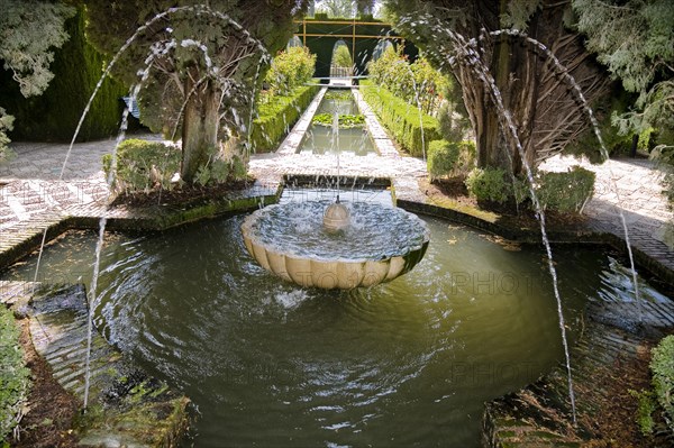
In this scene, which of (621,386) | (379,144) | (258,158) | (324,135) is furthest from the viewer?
(324,135)

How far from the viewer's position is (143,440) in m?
2.53

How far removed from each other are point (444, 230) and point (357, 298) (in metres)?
2.48

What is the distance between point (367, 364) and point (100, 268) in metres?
3.20

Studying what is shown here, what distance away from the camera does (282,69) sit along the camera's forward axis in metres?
18.8

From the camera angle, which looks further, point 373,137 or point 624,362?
point 373,137

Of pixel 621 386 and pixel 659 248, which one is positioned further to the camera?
pixel 659 248

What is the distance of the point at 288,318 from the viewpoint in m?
4.15

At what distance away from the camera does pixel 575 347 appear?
3.62m

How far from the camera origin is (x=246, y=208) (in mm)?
7293

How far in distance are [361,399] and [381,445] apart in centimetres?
41

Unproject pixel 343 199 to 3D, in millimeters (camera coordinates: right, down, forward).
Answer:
(102, -406, 7719)

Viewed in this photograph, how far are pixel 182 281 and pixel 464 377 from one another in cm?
292

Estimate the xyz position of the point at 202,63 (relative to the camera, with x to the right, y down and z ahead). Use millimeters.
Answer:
(-1954, -2338, 6832)

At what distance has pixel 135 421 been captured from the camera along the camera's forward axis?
267 centimetres

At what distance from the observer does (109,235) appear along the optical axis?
237 inches

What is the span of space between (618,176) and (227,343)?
9.12 metres

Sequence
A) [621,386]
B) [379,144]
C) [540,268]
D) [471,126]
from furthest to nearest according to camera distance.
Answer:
[379,144]
[471,126]
[540,268]
[621,386]

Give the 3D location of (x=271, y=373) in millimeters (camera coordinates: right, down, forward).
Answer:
(-477, 1085, 3408)

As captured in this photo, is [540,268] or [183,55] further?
[183,55]

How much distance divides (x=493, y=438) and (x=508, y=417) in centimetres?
16

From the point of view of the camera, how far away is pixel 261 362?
3.53m

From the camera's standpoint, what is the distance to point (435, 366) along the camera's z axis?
3553mm
